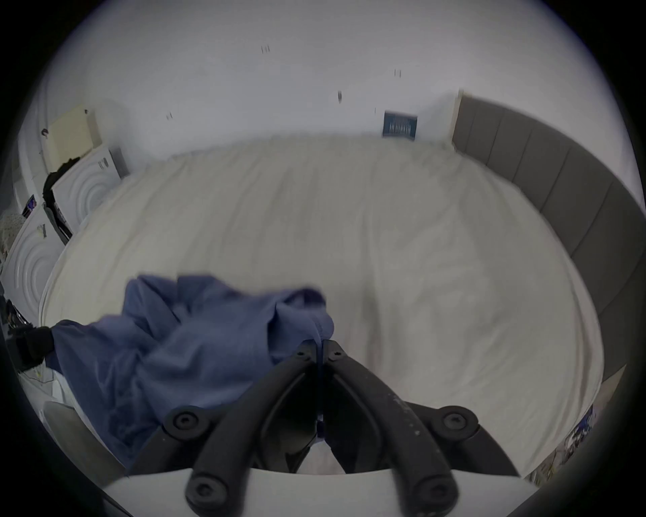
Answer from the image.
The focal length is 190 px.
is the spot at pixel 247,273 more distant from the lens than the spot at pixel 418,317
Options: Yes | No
Yes

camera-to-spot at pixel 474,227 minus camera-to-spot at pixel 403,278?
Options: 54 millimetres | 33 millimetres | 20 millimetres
54 millimetres

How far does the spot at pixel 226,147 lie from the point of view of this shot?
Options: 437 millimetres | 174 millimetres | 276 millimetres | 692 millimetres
692 millimetres

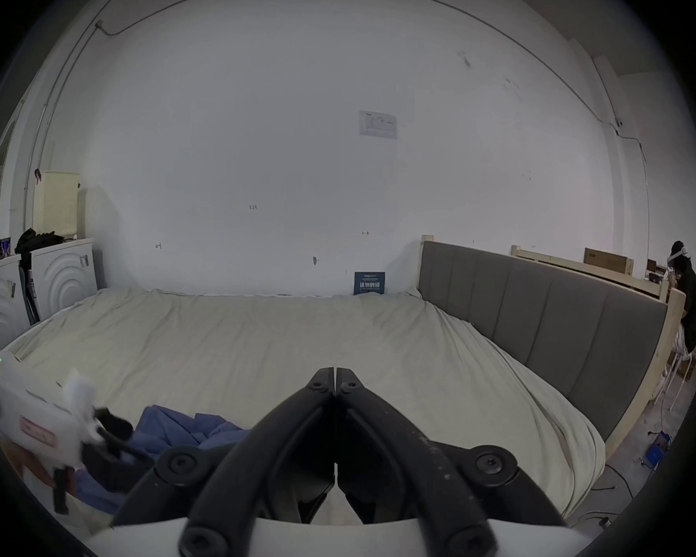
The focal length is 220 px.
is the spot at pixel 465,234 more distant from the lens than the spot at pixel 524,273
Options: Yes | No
Yes

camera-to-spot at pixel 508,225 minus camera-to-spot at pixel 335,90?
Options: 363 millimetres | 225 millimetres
363 millimetres

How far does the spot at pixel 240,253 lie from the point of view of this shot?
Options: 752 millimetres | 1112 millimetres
1112 millimetres

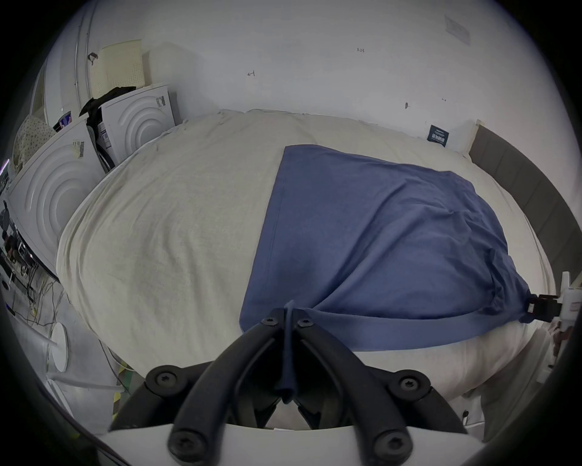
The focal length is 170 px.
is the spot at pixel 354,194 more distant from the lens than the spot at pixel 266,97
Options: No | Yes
No

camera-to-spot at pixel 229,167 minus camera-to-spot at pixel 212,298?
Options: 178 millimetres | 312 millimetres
178 millimetres

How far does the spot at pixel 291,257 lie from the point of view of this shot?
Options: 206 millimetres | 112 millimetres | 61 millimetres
206 millimetres

